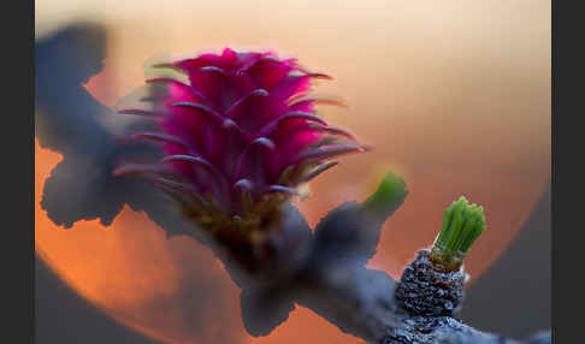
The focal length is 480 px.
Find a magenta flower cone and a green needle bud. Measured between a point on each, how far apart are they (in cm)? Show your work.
Magenta flower cone: pixel (240, 135), depth ≈ 2.5 cm
Green needle bud: pixel (458, 233), depth ≈ 2.6 cm
Offset across the image ≈ 1.3 cm
Depth offset = 2.6 − 2.5 = 0.1 cm
Straight-line distance = √(offset across the image² + depth offset²) = √(1.3² + 0.1²) = 1.3 cm
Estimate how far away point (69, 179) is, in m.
0.033
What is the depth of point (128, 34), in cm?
3.6
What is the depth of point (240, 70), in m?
0.025
